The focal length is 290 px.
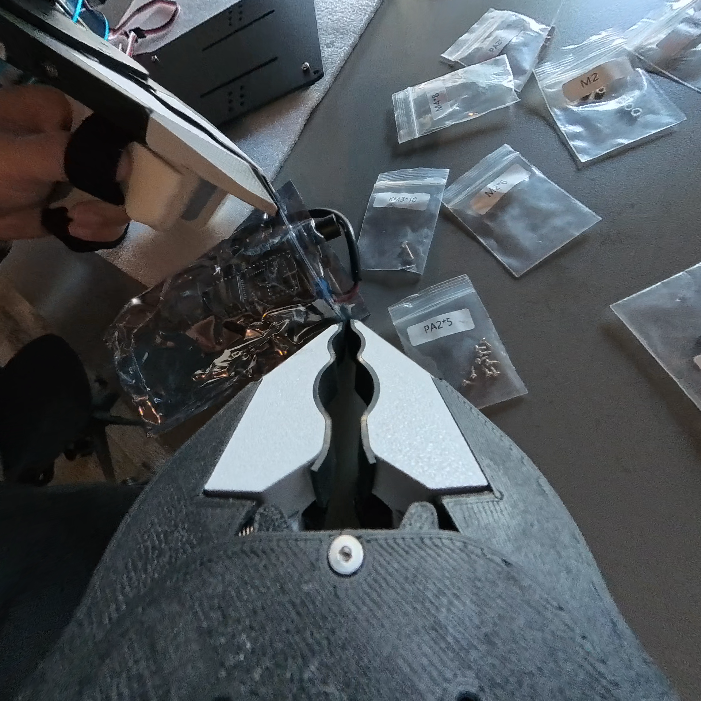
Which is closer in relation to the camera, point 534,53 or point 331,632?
point 331,632

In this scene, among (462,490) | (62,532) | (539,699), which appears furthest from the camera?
(62,532)

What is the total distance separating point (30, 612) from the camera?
13.2 centimetres

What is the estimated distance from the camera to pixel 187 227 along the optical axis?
20.8cm

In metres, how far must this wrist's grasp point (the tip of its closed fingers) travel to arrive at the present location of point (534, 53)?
0.180

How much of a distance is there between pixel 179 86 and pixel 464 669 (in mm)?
364

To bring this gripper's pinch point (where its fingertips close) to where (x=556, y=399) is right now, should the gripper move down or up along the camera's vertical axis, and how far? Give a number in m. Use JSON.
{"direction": "down", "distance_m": 0.033}

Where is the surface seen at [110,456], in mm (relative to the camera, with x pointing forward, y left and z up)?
(1508, 1231, -542)

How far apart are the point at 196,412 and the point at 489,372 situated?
0.147 metres

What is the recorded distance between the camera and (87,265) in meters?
0.238

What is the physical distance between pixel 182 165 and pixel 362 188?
0.097 meters

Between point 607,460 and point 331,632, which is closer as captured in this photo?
point 331,632

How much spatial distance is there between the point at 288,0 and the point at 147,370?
0.956 feet

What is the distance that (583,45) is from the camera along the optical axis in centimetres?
14.6

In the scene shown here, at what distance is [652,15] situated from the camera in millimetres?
143

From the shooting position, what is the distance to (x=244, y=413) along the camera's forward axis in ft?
0.275

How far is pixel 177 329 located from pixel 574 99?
0.233 meters

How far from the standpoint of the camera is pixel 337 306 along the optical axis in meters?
0.148

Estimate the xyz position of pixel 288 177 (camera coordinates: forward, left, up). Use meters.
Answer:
(0.194, 0.041, 0.114)

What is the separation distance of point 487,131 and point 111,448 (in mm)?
1985

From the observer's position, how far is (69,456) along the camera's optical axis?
4.544 ft

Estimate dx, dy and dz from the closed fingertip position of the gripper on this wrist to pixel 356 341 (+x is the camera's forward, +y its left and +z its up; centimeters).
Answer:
(-3.3, -0.4, -0.9)

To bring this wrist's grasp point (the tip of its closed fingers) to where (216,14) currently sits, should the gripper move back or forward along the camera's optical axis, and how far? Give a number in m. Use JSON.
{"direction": "forward", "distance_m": 0.097}

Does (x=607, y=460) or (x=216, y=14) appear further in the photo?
(x=216, y=14)

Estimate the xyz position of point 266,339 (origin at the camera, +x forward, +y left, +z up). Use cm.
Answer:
(15.3, 4.4, 0.6)

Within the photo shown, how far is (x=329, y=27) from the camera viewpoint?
21.1 centimetres

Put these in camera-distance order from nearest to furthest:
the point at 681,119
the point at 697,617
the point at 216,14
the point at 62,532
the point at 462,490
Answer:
the point at 462,490 < the point at 697,617 < the point at 681,119 < the point at 62,532 < the point at 216,14
